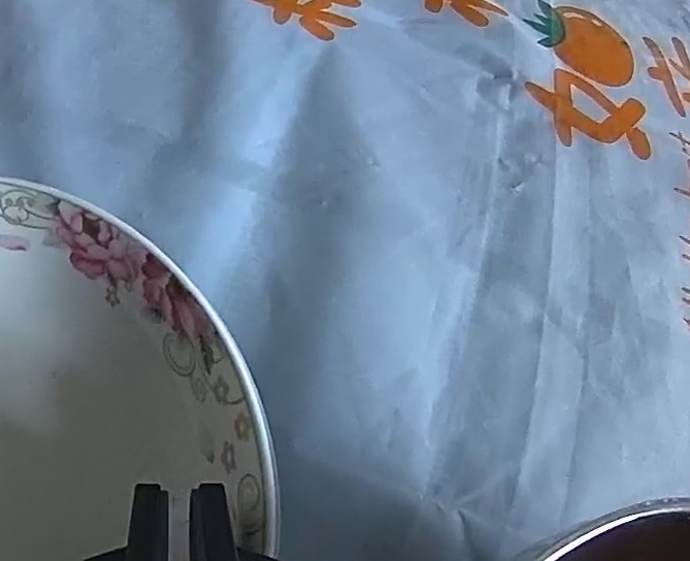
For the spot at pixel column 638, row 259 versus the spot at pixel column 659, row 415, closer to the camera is the spot at pixel column 659, row 415.
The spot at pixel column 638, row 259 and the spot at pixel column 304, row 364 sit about 132 millimeters from each other.
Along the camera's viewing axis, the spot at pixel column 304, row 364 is 175 millimeters out.
